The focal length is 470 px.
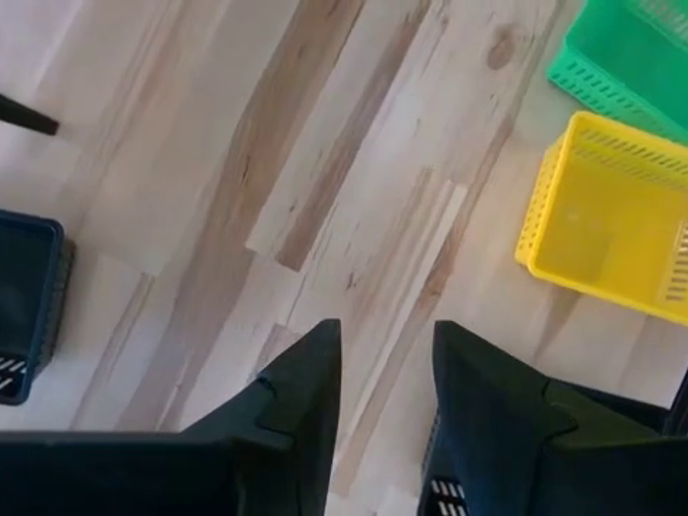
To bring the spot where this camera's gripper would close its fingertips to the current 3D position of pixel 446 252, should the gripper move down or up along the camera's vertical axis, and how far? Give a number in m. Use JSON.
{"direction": "up", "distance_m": 0.024}

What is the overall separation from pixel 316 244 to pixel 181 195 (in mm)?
104

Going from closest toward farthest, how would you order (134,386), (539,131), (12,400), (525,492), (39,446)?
(39,446) < (525,492) < (12,400) < (134,386) < (539,131)

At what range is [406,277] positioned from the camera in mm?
354

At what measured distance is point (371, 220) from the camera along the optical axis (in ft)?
1.15

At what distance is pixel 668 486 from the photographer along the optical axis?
0.04 m

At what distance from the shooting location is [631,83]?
0.37 m

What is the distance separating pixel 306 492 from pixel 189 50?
0.35 m

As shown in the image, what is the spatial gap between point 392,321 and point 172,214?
0.18 m

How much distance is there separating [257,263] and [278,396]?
282 mm

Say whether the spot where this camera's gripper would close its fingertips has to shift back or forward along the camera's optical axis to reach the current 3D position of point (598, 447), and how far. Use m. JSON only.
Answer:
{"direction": "back", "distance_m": 0.060}

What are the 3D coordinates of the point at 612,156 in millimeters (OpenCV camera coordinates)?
(198, -74, 335)

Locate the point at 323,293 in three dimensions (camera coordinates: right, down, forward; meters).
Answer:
(-0.015, 0.026, 0.348)

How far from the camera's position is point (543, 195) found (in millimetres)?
322

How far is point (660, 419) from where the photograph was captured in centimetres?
33.3

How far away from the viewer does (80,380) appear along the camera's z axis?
0.33 metres

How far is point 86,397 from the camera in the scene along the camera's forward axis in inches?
13.11

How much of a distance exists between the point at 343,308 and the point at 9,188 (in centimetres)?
25.2

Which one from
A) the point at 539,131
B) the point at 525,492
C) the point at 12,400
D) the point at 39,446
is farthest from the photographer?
the point at 539,131

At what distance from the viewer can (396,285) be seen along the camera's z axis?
0.35 m

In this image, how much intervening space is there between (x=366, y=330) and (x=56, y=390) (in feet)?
0.74

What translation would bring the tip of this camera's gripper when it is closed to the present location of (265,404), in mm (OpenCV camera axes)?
(-23, 1, -44)

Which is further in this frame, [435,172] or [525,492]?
[435,172]

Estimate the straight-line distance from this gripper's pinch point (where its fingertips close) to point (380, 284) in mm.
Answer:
244

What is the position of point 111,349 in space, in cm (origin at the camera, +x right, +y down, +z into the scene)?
(-16.7, 6.5, 33.5)

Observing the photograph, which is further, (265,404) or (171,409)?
(171,409)

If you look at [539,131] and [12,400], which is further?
[539,131]
